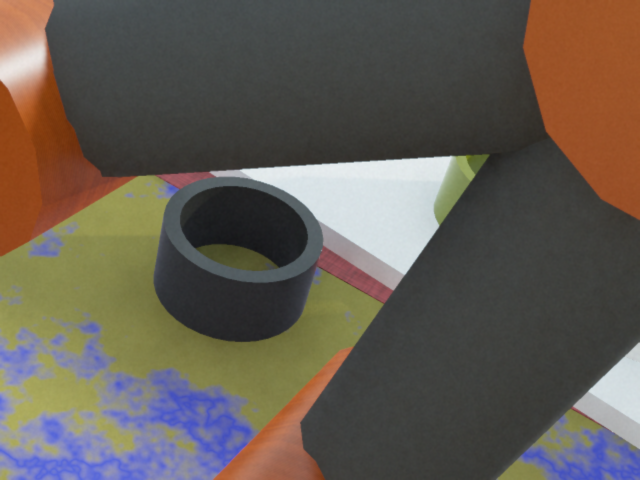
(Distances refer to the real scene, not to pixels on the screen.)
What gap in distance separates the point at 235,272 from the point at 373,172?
19.2 centimetres

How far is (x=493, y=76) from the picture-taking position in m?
0.225

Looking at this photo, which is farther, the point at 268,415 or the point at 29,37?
the point at 268,415

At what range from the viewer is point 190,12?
27.0cm

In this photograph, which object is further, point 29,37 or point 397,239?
point 397,239

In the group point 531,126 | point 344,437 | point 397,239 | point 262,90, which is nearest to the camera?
point 531,126

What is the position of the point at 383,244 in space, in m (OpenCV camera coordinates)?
(0.041, 0.003, 0.646)

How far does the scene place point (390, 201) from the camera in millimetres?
684

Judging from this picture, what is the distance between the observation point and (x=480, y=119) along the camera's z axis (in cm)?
23.5

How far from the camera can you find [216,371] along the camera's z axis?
0.553 meters

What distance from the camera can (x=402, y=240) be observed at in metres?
0.654

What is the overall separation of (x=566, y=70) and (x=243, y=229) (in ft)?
1.438

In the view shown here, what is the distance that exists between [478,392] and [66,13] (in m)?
0.167

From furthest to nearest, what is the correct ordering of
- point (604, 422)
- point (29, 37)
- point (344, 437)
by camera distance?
point (604, 422) → point (344, 437) → point (29, 37)

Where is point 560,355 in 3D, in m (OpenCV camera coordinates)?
(0.063, 0.030, 0.258)

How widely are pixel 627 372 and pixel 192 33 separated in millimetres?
426

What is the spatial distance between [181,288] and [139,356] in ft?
0.146

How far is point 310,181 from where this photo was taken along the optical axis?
2.232 feet

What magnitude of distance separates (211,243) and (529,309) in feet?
1.314

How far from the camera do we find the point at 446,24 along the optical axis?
0.226 metres

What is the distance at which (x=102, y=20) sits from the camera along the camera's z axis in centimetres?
28.9

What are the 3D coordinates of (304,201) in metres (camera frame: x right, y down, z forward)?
(-0.010, -0.026, 0.662)

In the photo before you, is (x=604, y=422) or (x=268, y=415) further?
(x=604, y=422)
